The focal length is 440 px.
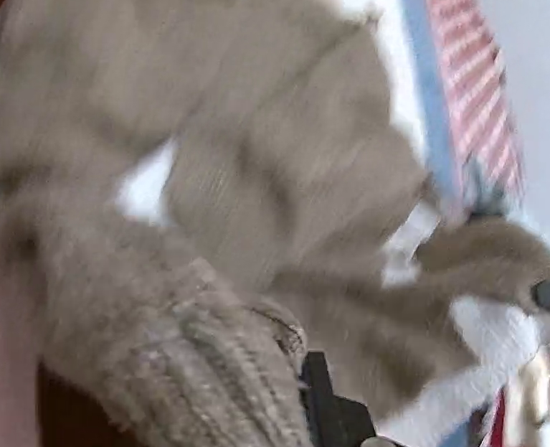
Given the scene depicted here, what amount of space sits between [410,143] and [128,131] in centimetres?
28.2

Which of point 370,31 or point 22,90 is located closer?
point 22,90

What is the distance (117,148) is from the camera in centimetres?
26.2

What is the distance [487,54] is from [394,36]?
38.0 centimetres

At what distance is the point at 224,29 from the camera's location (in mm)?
356

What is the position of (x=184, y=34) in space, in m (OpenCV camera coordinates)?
(-0.072, -0.153, 0.328)

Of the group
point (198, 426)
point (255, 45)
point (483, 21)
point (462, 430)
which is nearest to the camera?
point (198, 426)

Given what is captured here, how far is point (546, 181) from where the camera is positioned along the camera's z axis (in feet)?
5.475

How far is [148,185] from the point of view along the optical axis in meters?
0.276

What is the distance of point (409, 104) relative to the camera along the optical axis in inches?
21.02

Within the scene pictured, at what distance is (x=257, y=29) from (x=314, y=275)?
0.234 metres

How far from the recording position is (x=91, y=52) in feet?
0.845

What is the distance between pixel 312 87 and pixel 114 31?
181 millimetres

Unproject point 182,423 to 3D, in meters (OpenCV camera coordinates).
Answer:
(-0.017, 0.037, 0.075)

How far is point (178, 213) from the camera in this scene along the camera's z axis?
0.865 ft

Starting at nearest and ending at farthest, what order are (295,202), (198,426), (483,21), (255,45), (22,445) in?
(198,426) → (22,445) → (295,202) → (255,45) → (483,21)

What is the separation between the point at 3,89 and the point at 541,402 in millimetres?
620

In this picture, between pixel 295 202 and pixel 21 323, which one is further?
pixel 295 202

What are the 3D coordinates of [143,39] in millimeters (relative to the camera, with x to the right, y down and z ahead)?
(-98, -139, 299)

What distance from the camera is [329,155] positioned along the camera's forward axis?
0.345 metres

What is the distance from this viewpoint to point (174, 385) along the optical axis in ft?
0.262

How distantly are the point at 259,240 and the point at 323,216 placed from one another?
0.054m

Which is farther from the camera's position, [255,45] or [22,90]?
[255,45]
